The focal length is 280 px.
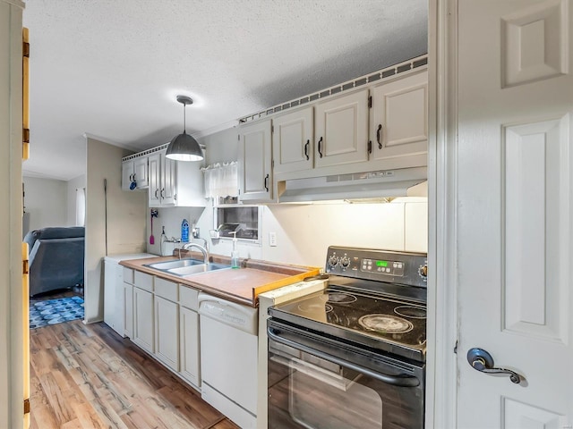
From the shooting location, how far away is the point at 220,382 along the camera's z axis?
6.04 feet

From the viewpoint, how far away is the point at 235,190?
259 cm

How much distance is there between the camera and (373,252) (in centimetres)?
166

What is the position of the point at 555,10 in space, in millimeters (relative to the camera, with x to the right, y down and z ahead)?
(710, -540, 748)

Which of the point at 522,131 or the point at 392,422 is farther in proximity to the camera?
the point at 392,422

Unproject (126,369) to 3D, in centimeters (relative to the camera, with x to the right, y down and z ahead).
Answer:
(-139, 135, 246)

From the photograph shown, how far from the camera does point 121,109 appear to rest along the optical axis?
2611mm

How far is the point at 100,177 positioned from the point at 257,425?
3397 mm

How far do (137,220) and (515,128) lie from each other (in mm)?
4121

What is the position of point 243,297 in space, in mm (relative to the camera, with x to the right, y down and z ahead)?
(-244, 475, 1626)

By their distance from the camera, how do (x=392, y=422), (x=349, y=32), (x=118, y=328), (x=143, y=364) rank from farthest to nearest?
(x=118, y=328)
(x=143, y=364)
(x=349, y=32)
(x=392, y=422)

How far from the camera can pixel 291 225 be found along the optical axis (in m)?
2.24

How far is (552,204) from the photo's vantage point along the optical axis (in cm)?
75

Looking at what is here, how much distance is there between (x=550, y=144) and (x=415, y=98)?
631 mm

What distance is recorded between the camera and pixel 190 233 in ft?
10.5

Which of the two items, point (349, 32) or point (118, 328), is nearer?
point (349, 32)

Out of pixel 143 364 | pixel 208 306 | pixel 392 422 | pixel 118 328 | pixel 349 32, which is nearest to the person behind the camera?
pixel 392 422

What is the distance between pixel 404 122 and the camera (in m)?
1.31

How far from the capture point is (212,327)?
1.87 metres

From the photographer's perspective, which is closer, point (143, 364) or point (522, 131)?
point (522, 131)

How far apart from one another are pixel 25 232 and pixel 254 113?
304 inches

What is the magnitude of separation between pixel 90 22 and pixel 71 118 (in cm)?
191

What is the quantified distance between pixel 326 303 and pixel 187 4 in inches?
63.0
